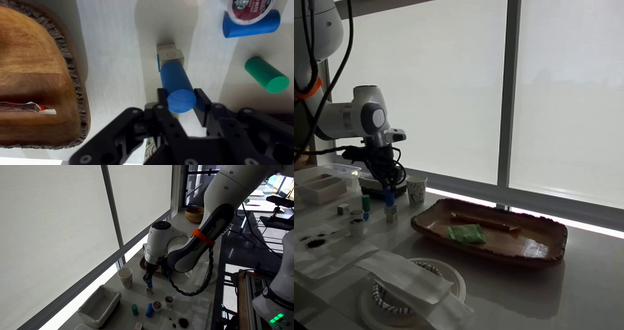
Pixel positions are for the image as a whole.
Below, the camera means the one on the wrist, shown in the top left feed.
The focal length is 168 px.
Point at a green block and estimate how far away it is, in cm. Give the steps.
Location: (266, 74)
Endpoints: (246, 61), (284, 89)
Apparent span = √((284 - 246)² + (89 - 61)²) = 47 px
True span ≈ 6.5 cm
Depth = focal length · true span / apparent span = 168 · 6.5 / 47 = 23.2 cm
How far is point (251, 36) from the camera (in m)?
0.247
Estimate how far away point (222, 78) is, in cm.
28.6
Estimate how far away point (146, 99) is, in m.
0.312
